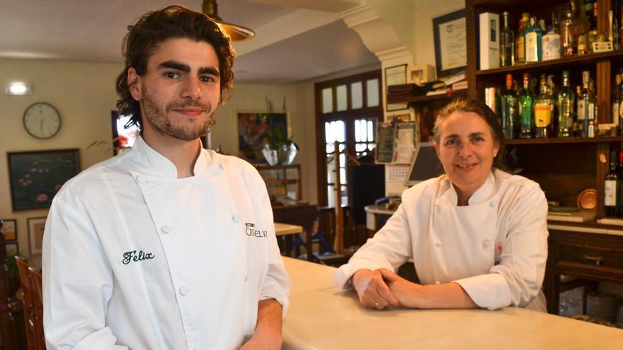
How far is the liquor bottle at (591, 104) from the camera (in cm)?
272.9
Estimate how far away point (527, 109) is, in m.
2.99
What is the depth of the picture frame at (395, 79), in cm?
405.9
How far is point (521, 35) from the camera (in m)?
3.02
